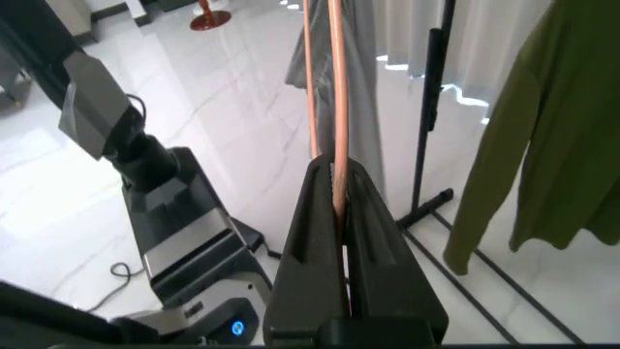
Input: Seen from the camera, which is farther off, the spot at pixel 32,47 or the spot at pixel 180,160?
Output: That would be the spot at pixel 180,160.
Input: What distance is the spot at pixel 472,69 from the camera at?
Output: The depth is 1524 mm.
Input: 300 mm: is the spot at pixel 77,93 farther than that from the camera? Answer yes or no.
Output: yes
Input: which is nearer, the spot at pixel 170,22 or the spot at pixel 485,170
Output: The nearer one is the spot at pixel 485,170.
